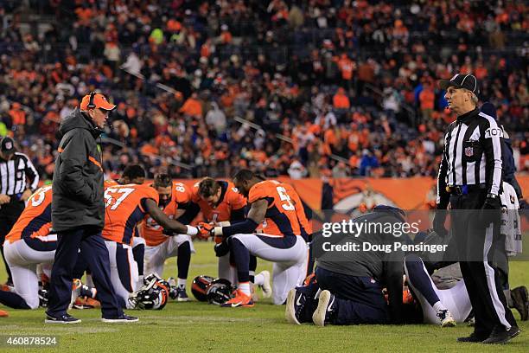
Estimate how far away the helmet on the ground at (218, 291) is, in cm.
2114.1
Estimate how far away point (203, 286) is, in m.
21.750
